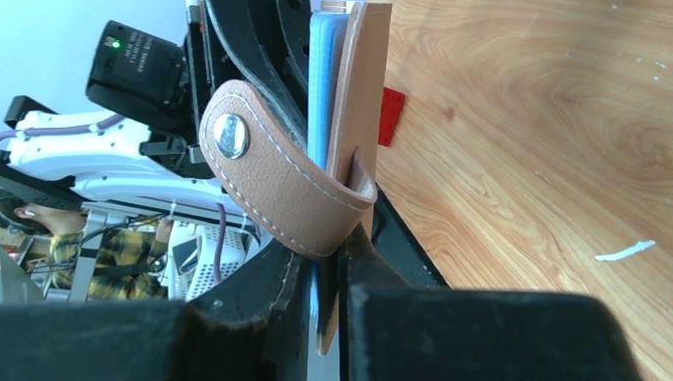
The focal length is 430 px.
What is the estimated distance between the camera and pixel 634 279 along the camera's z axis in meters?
0.231

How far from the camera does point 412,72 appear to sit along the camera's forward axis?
19.26 inches

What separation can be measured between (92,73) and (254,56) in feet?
0.436

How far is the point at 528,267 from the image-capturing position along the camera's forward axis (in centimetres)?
29.4

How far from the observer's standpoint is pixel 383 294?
1.40 inches

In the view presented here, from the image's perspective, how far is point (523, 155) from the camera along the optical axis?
1.043 ft

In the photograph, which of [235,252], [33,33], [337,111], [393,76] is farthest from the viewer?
[235,252]

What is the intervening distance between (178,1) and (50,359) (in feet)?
2.394

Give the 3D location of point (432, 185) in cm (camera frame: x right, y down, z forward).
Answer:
(9.2, -0.5, 41.1)

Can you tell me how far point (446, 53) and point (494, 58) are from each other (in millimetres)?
76

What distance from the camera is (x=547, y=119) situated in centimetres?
30.4

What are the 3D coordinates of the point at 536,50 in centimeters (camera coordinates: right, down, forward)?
(15.6, -10.9, 32.6)

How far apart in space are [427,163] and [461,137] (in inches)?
2.02

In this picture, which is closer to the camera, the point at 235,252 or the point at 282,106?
the point at 282,106

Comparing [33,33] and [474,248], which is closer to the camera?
[474,248]

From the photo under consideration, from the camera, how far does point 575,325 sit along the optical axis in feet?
0.106

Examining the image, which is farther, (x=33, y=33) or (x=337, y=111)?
(x=33, y=33)

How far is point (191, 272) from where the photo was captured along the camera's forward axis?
3.294 feet

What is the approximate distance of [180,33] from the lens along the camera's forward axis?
0.678 metres

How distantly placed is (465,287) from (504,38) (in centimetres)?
21.2

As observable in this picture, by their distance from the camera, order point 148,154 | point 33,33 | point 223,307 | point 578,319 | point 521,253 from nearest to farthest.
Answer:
point 578,319
point 223,307
point 521,253
point 148,154
point 33,33

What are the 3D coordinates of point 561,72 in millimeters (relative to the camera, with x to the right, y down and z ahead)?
(162, -85, 301)

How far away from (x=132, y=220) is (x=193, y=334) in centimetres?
86.5
